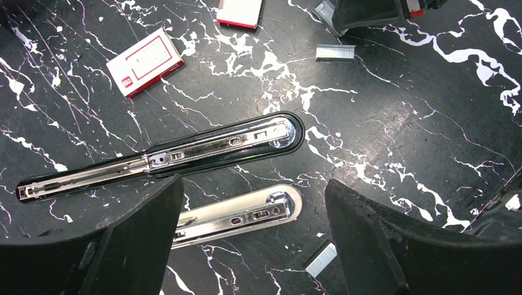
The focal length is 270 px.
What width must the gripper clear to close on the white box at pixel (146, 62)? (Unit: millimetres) about 42 millimetres
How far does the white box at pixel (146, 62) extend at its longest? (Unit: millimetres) about 70 millimetres
